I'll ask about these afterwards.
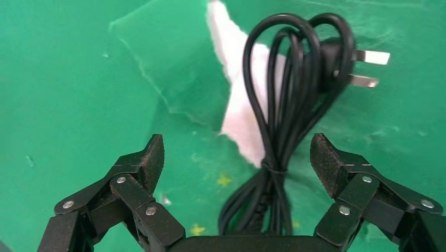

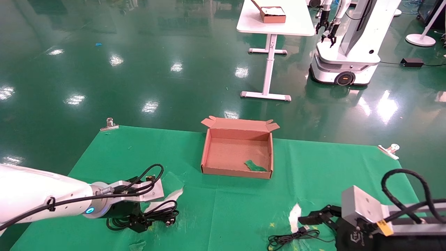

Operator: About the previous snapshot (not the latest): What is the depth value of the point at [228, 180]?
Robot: About 19.3 cm.
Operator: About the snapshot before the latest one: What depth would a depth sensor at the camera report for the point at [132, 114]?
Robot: About 20.5 cm.
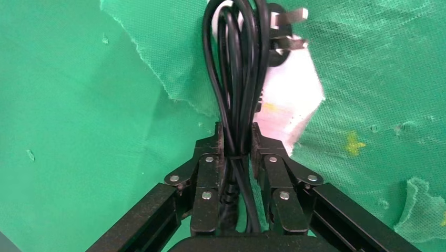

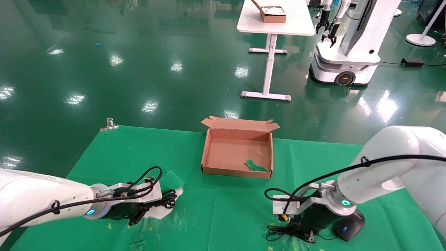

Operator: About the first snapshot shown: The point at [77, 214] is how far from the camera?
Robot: About 8.5 cm.
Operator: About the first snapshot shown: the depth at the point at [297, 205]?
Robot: About 18.1 cm.
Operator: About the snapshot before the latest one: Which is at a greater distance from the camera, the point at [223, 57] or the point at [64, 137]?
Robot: The point at [64, 137].
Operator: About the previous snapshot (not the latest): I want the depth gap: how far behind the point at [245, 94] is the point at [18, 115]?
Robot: About 7.2 cm.
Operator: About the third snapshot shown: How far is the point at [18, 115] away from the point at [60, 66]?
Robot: About 6.6 cm.
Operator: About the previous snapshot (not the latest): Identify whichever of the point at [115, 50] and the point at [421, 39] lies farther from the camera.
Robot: The point at [115, 50].
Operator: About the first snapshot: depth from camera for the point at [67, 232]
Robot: About 7.7 cm.
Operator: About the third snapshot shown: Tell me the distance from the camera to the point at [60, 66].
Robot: About 19.8 cm.
